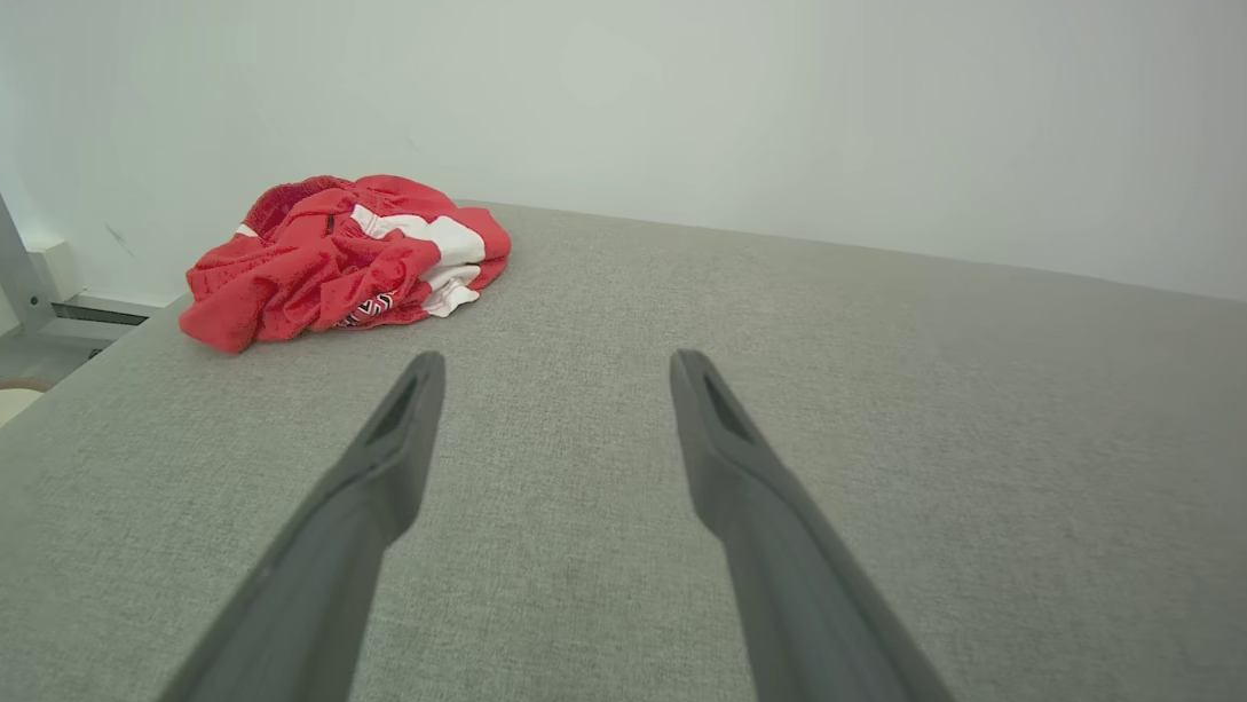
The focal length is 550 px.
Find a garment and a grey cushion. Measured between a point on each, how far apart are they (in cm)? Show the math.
Garment: at (353, 255), depth ≈ 32.8 cm
Grey cushion: at (1020, 422), depth ≈ 28.0 cm
Offset across the image ≈ 37.3 cm
Depth offset = 32.8 − 28.0 = 4.8 cm
Distance = √(offset across the image² + depth offset²) = √(37.3² + 4.8²) = 37.6 cm
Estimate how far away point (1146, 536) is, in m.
0.229
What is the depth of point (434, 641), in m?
0.193
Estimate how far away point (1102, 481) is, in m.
0.251
